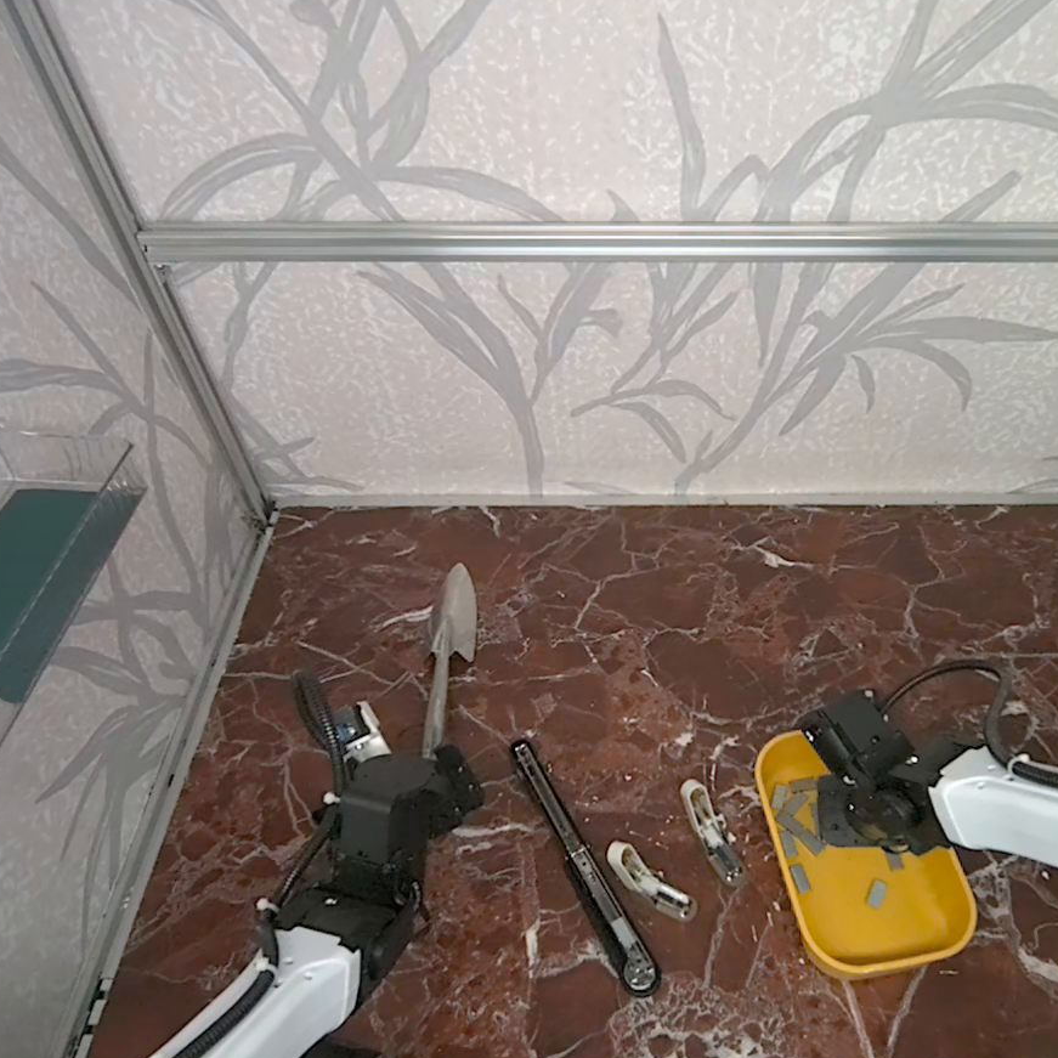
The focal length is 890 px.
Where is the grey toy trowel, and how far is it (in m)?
(457, 629), 1.074 m
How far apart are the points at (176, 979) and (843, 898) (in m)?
0.641
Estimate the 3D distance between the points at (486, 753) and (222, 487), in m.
0.539
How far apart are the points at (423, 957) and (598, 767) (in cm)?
25.8
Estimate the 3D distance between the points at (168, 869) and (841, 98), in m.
1.024
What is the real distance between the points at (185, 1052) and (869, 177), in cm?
95.1
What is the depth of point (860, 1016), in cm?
82.3
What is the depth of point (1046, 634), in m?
1.102
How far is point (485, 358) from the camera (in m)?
1.100
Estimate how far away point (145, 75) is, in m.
0.847
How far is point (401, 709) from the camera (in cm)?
103.0
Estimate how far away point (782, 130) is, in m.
0.897
